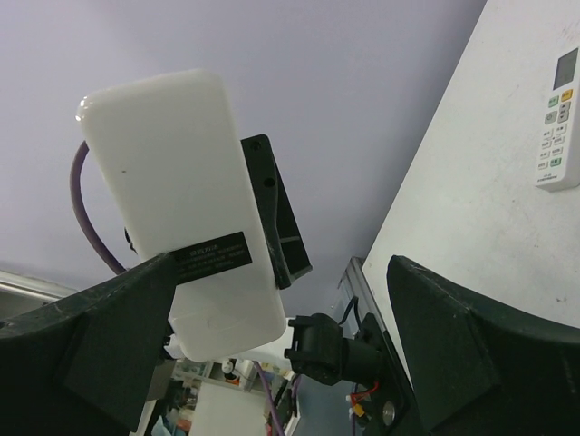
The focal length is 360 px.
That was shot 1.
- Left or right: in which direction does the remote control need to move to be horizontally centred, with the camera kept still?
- left
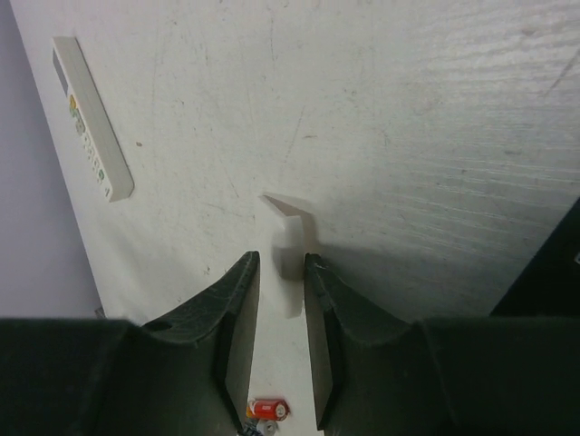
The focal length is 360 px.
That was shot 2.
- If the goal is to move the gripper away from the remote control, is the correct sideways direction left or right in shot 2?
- right
